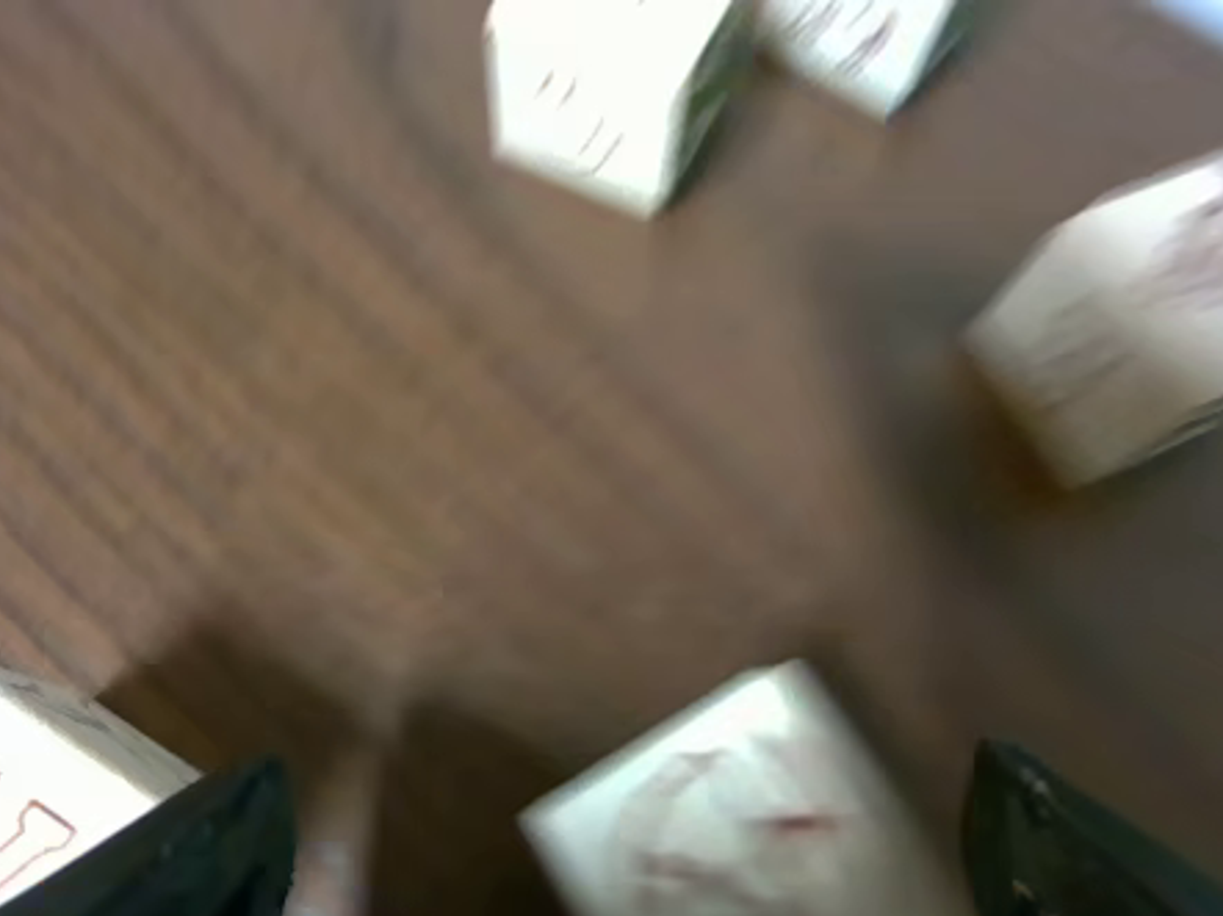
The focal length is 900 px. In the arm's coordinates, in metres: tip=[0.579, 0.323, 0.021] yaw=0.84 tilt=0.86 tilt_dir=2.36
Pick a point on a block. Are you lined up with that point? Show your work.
Block: at (1207, 278)
Where the gripper would land, going straight down: (602, 834)
Error right in the picture: about 0.075 m
Error up in the picture: about 0.065 m
Picture right, in the arm's axes = (cos(yaw), sin(yaw)) = (cos(0.84), sin(0.84)) = (0.667, 0.745)
Picture up, in the arm's axes = (-sin(yaw), cos(yaw)) = (-0.745, 0.667)
Move = error right * picture right + error up * picture up = 0.075 * (0.667, 0.745) + 0.065 * (-0.745, 0.667) = (0.002, 0.099) m
Goal = tip + move = (0.579, 0.323) + (0.002, 0.099) = (0.581, 0.422) m
Distance to move = sqrt(0.002^2 + 0.099^2) = 0.099 m
Lined up (within 0.02 m)? 0.099 >= 0.02, so no
